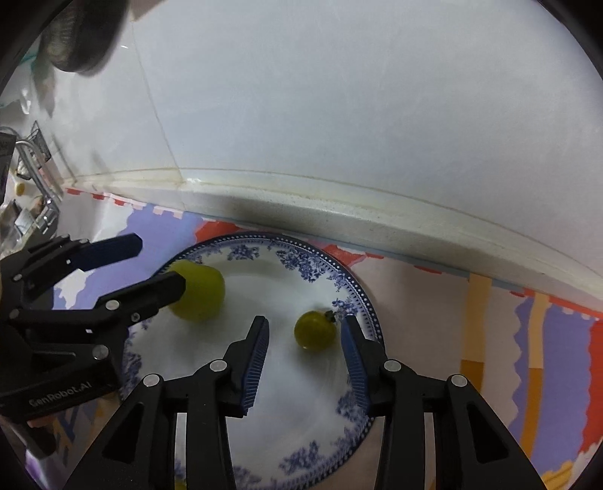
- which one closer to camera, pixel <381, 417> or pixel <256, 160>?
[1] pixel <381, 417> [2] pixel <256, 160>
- 1
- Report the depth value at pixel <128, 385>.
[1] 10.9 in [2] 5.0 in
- 2
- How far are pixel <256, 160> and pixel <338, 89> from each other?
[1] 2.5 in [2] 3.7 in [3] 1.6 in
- 2
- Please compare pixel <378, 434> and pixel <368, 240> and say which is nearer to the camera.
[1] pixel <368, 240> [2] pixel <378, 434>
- 2
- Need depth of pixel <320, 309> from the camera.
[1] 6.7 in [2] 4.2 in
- 1
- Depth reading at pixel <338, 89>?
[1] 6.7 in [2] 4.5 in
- 2
